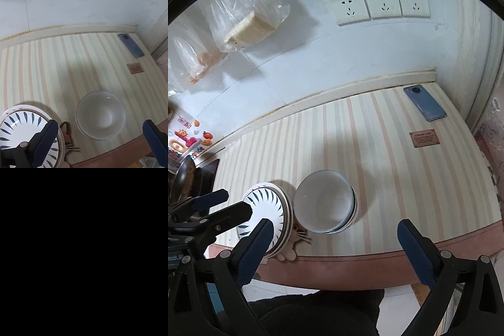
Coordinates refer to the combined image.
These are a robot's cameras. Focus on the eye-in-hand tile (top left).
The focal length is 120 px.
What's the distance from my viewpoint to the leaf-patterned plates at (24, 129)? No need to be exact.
About 0.27 metres from the camera.

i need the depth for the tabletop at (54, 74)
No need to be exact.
Roughly 0.37 metres.

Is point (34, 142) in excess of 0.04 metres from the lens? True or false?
True.

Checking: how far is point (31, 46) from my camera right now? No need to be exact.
The depth is 0.41 metres.

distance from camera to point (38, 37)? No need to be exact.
0.42 metres, roughly.

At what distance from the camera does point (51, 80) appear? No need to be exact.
Somewhere near 0.36 metres.

